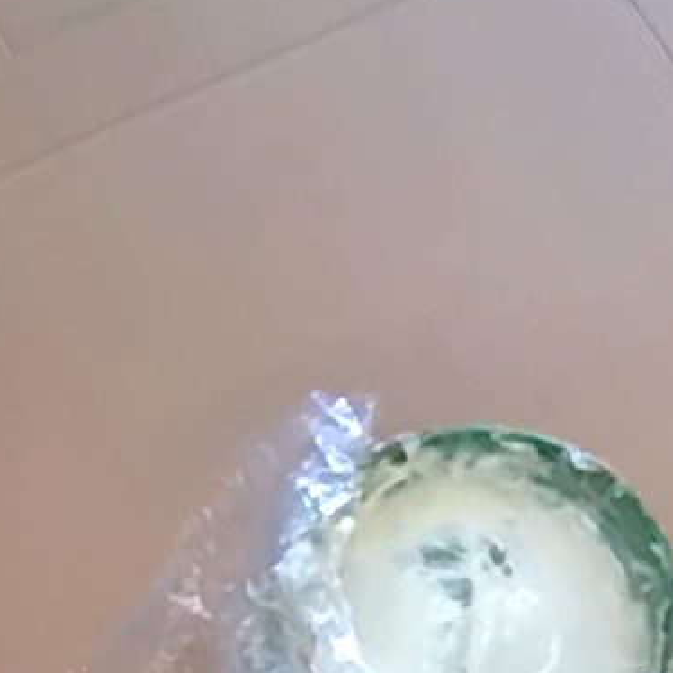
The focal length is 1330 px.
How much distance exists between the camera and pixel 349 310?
675 mm

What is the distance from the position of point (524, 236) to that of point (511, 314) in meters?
0.042

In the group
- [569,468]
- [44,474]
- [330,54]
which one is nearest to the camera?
[569,468]

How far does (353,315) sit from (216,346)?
7.2 centimetres

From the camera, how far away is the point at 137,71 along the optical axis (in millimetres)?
597

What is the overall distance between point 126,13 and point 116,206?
0.090 meters

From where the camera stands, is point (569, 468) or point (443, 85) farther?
point (443, 85)

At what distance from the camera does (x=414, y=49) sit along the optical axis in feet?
2.000

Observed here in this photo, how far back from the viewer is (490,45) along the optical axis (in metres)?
0.603

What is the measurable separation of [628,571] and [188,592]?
162 mm

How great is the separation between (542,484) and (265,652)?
111mm

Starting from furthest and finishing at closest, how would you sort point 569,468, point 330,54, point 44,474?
1. point 44,474
2. point 330,54
3. point 569,468

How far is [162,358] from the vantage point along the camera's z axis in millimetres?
677

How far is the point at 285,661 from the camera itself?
1.390 feet

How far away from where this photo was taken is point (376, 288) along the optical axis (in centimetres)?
66.9

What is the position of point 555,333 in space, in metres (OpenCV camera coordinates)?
(0.108, -0.001, 0.659)

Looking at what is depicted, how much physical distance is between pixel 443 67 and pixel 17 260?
21.4 cm

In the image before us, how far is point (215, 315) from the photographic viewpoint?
67.4cm

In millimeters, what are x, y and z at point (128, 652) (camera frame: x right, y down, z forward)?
(-78, 119, 496)

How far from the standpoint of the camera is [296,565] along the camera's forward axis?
0.423m

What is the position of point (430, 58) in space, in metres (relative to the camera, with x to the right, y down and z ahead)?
(0.043, -0.126, 0.612)

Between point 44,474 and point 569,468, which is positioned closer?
point 569,468

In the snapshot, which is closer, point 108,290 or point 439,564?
point 439,564
